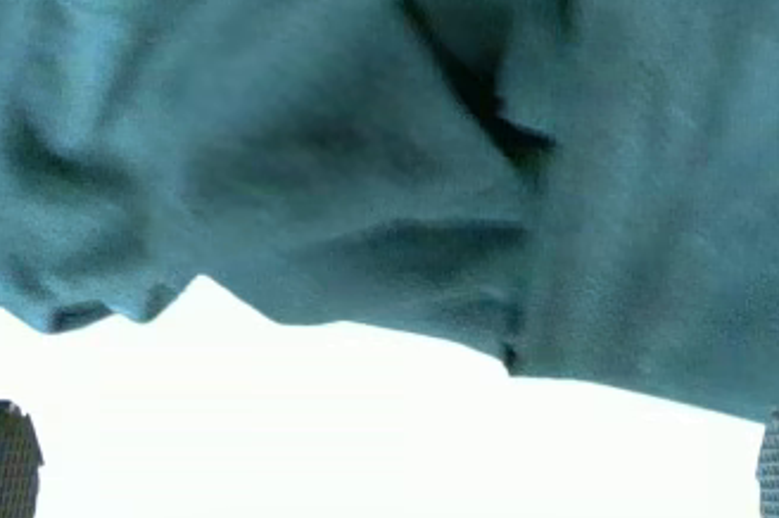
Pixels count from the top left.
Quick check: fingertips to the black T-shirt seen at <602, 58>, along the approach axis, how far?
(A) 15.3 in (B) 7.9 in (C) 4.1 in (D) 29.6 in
(C)
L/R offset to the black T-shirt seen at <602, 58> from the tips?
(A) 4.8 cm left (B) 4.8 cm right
(B)
